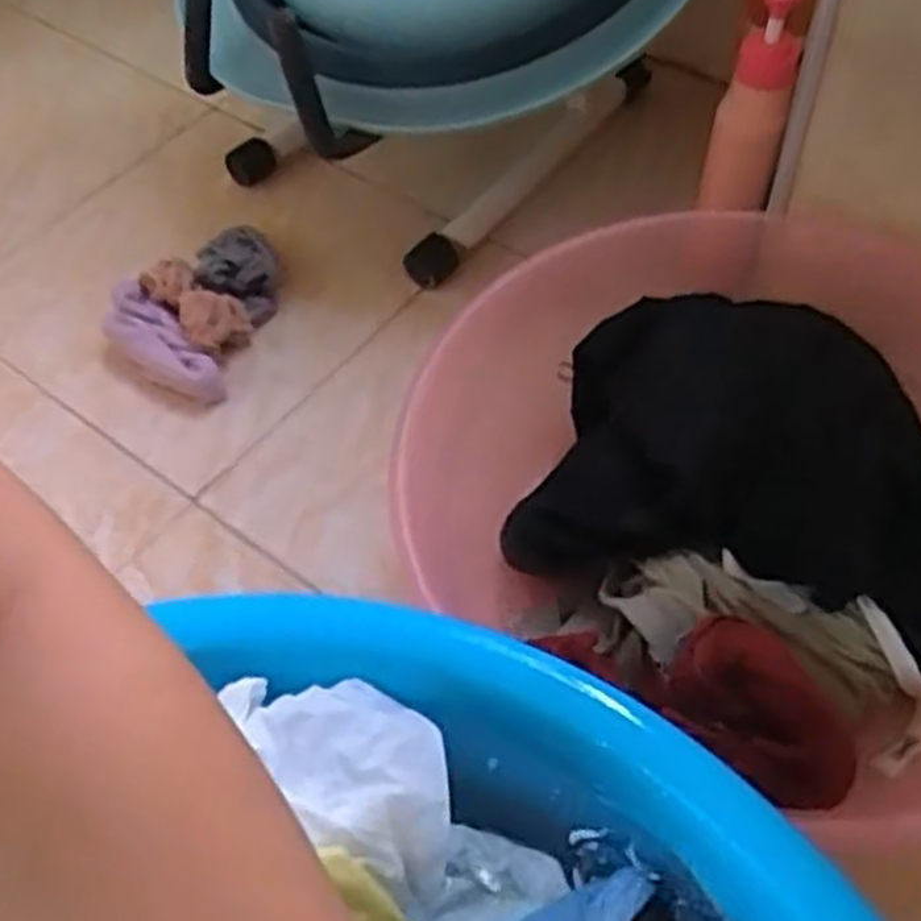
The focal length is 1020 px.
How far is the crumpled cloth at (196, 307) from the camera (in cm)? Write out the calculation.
Edges: (159, 260), (238, 348)
Real size ~ 8.3 cm
Size in pixels = sqrt((238 - 159)**2 + (348 - 260)**2) = 118 px
Distance = focal length * real size / size in pixels = 1020 * 8.3 / 118 = 71.7 cm
